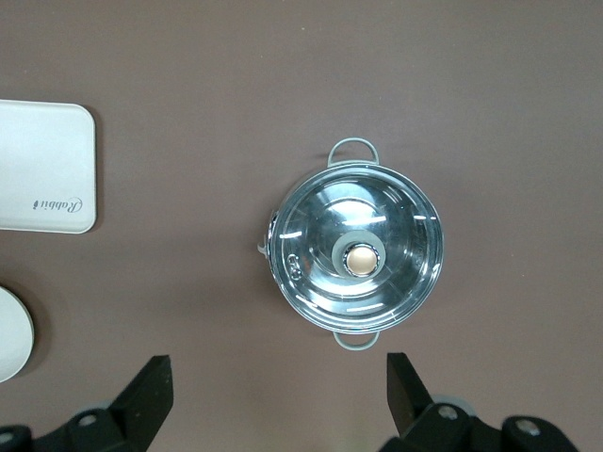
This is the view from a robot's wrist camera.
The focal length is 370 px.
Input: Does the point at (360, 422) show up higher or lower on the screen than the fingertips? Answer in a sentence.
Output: In the camera image, the point at (360, 422) appears lower than the fingertips.
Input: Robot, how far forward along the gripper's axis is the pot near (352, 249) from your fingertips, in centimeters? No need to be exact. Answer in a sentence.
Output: Moving straight along its axis, the tool tip reaches the level of the pot near (352, 249) after 29 centimeters.
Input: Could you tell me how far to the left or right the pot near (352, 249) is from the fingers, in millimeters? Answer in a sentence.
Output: To be in line with the pot near (352, 249), the fingertips should slide 75 millimeters to the right.
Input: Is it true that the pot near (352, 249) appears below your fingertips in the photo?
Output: No.
